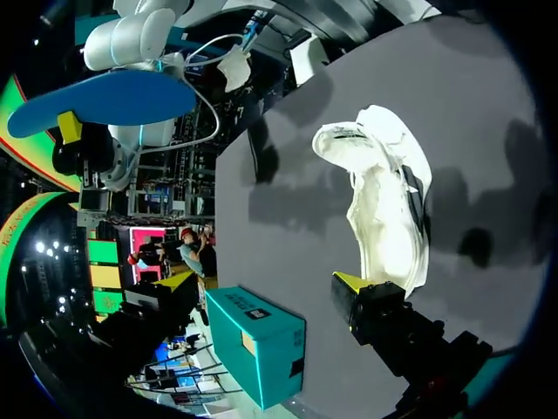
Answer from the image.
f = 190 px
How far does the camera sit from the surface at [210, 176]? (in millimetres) Approx. 2546 mm.
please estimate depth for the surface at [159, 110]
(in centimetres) Approx. 16.2 cm.
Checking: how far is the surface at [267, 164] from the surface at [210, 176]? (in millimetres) Approx. 2218 mm.
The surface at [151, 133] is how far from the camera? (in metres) Approx. 0.324 m.
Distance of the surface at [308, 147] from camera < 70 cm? Yep.
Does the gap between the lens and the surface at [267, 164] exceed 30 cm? Yep.
